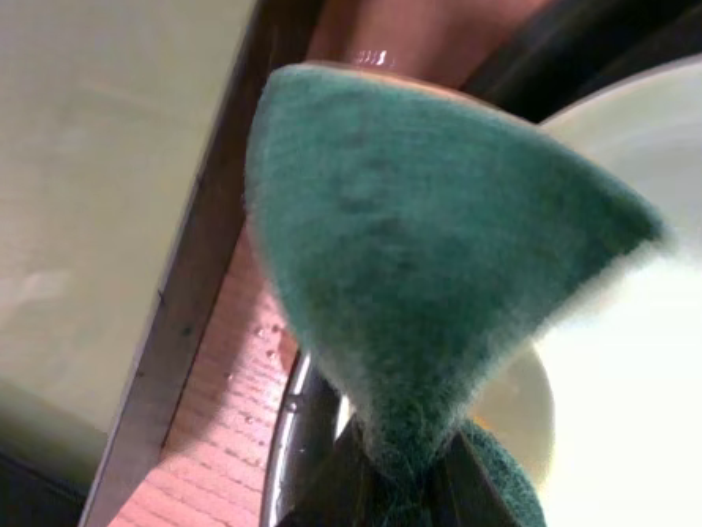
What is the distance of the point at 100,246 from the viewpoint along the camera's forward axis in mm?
150

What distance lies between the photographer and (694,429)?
114 millimetres

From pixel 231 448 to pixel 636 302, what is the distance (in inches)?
4.54

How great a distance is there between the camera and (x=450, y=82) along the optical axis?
123 mm

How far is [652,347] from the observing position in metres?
0.115

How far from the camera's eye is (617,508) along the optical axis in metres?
0.121

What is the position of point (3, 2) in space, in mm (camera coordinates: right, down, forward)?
(-94, -71, 148)

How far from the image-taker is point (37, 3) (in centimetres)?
14.6

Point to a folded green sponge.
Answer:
(414, 275)

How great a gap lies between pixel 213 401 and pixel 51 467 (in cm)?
5.9

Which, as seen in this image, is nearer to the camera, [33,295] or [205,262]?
[205,262]

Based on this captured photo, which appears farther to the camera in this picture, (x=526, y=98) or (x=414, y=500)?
(x=526, y=98)

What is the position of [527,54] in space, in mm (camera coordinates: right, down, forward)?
(39, -47, 110)

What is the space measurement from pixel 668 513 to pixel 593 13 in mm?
119

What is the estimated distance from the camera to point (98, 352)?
0.154 meters

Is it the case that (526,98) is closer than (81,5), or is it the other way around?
(526,98)

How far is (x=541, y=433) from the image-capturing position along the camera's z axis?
123 mm

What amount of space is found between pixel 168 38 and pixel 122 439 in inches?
4.00
